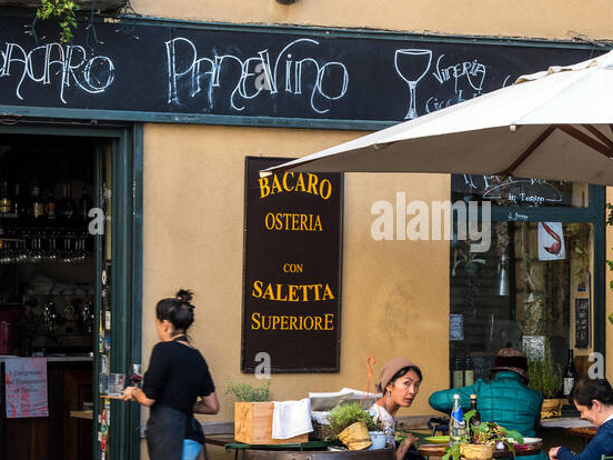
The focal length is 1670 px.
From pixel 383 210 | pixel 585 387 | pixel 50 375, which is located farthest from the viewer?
pixel 50 375

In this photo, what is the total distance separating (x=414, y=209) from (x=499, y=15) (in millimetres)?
1336

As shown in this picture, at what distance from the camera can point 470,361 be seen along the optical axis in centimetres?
1026

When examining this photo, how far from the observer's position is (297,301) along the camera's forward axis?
9.74 m

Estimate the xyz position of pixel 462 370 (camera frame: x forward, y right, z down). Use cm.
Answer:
(1025, 96, 87)

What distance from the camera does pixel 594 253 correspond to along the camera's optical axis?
10.6 meters

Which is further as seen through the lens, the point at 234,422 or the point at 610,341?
the point at 610,341

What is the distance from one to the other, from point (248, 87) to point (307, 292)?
1.23 m

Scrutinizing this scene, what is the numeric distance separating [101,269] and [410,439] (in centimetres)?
244

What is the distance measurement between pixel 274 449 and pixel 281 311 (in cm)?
196

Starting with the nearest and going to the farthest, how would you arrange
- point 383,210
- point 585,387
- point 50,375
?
point 585,387, point 383,210, point 50,375

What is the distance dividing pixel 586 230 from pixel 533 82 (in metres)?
2.65

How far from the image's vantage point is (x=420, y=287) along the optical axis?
33.1 feet

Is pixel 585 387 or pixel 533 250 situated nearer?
pixel 585 387

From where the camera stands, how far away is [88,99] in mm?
9325

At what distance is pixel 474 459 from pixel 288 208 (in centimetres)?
248

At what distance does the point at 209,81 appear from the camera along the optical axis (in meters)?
9.59

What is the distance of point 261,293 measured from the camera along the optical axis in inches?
381

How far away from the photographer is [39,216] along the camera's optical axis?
505 inches

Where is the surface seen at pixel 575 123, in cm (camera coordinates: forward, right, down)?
(762, 124, -49)

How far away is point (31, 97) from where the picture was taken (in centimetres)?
921

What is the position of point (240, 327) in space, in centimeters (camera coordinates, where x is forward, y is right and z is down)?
(963, -38, 56)
